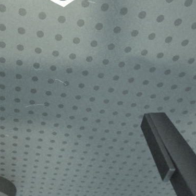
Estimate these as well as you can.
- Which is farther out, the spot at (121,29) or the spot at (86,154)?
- The spot at (86,154)
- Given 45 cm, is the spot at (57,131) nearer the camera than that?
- Yes
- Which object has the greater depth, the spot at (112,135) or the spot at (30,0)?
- The spot at (112,135)
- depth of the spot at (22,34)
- 14.6 cm
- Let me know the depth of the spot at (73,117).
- 21.3 cm
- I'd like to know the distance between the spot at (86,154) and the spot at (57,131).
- 5.8 cm
